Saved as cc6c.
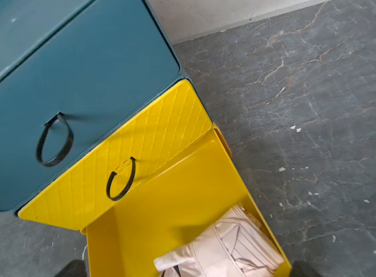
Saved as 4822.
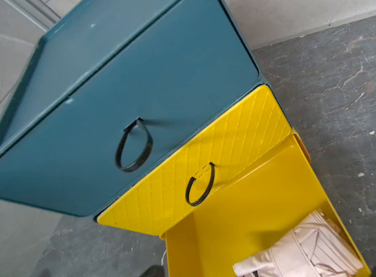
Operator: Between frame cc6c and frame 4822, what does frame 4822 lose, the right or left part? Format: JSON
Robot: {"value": "right"}
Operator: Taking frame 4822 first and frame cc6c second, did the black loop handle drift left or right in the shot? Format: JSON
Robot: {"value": "left"}
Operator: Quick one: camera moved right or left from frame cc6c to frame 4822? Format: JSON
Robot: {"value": "left"}
